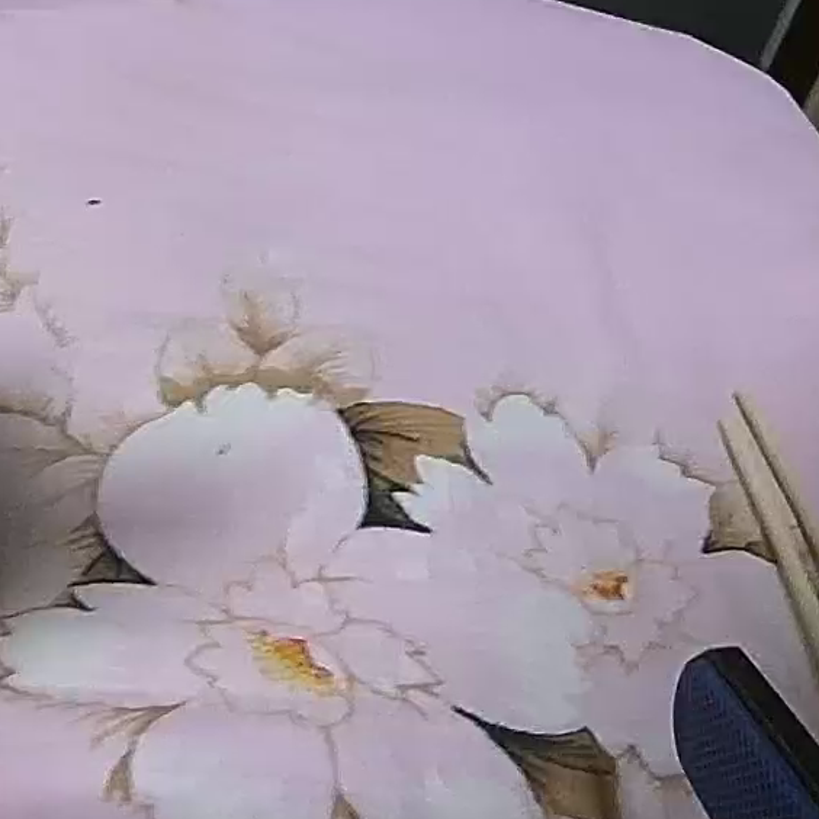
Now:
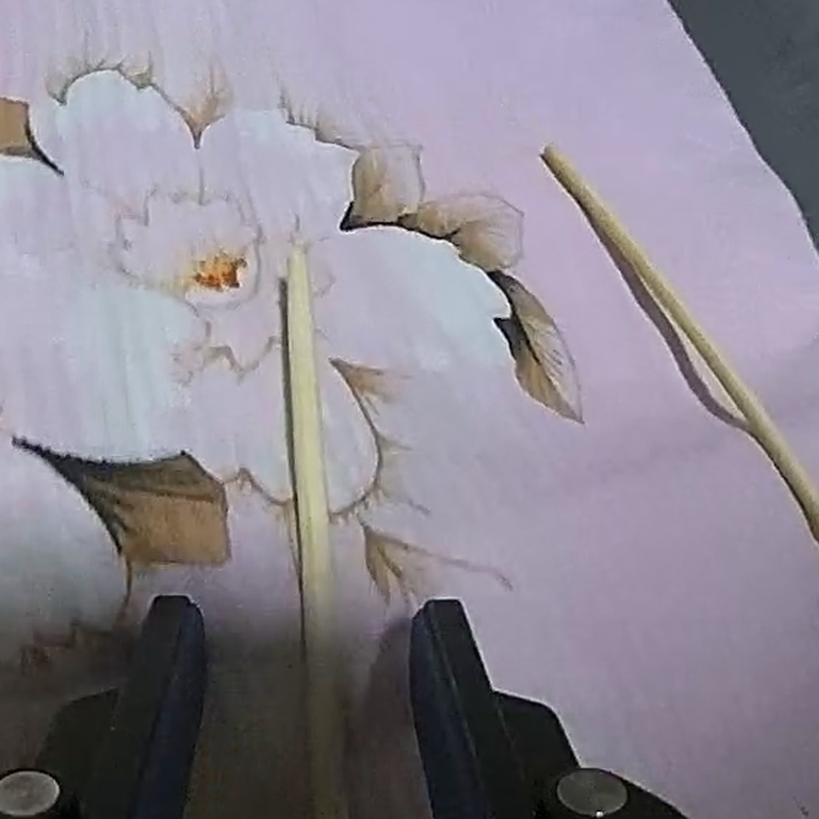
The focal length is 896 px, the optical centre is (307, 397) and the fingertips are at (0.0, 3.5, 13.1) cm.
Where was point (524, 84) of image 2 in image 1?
out of view
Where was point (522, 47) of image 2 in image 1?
out of view
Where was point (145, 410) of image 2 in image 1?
[556, 691]
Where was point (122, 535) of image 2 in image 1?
[539, 791]
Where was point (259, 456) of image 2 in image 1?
[643, 738]
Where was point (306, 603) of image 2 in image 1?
out of view
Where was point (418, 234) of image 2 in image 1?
[761, 559]
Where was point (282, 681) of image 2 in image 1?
out of view
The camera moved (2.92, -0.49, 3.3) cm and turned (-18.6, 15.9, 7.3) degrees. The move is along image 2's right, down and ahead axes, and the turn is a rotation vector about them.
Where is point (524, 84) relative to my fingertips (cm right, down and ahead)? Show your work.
Match in image 1: out of view, so can't triangulate
Depth ~ 21.7 cm
Right of the camera ~ 5.6 cm
Down from the camera ~ -8.1 cm
Offset = (right, down, depth) - fingertips = (5.6, -8.1, 21.7) - (0.0, 3.5, 13.1) = (5.6, -11.6, 8.6) cm
Between the fingers? no
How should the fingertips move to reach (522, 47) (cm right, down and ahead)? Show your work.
Match in image 1: out of view, so can't triangulate
Depth ~ 22.5 cm
Right of the camera ~ 5.8 cm
Down from the camera ~ -9.5 cm
Offset = (right, down, depth) - fingertips = (5.8, -9.5, 22.5) - (0.0, 3.5, 13.1) = (5.8, -13.0, 9.4) cm
Between the fingers? no
